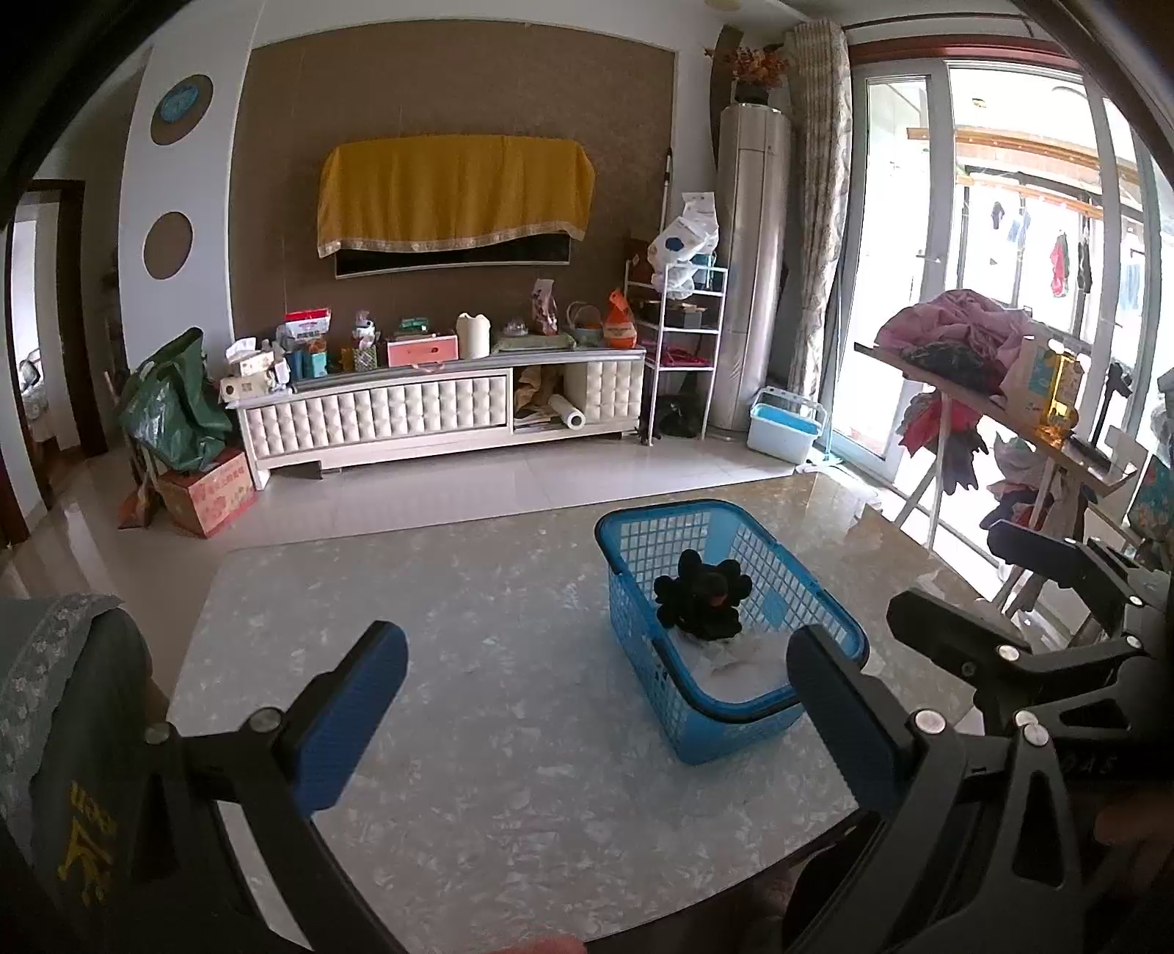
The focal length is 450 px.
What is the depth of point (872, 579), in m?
0.58
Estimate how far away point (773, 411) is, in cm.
197.9
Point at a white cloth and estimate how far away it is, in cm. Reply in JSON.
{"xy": [723, 660], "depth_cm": 37.0}
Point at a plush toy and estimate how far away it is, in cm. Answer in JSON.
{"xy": [701, 594], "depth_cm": 38.2}
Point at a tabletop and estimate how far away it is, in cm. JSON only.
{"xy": [441, 660], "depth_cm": 42.9}
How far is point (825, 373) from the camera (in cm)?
197.5
